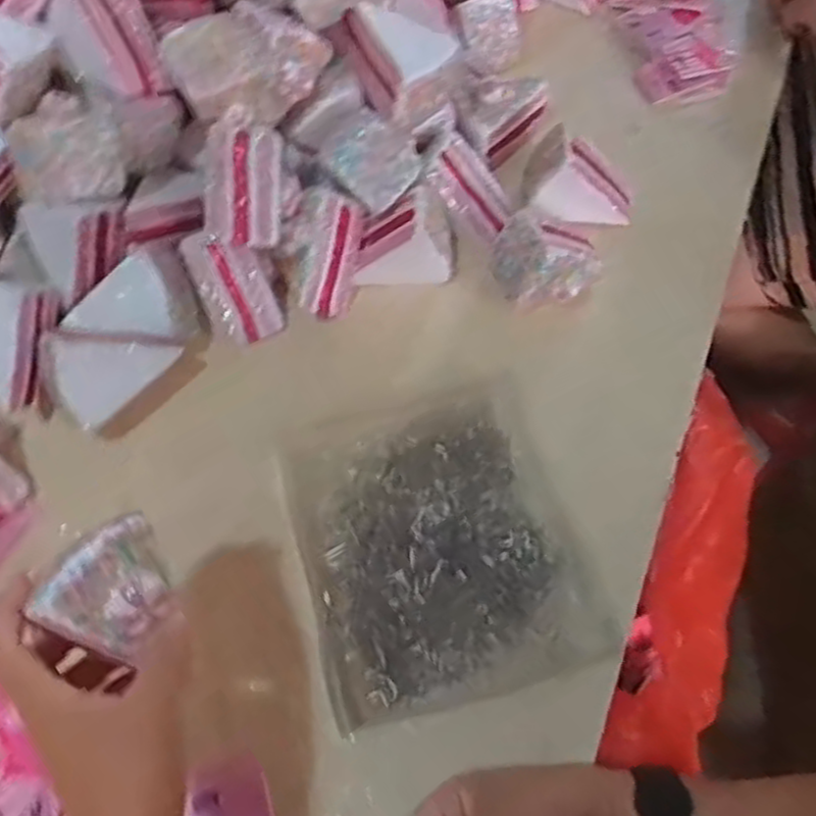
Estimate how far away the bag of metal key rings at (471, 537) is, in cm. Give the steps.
Endpoints: (409, 401), (487, 696)
Actual size ≈ 21.1 cm
Size in the image = √((487 - 409)² + (696 - 401)²) = 305 px
Focal length ≈ 790 px
Depth = focal length × actual size / size in the image = 790 × 21.1 / 305 = 54.7 cm
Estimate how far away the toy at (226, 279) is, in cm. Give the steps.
Endpoints: (201, 229), (255, 342)
Actual size ≈ 9.5 cm
Size in the image = √((255 - 201)² + (342 - 229)²) = 125 px
Depth = focal length × actual size / size in the image = 790 × 9.5 / 125 = 60.0 cm
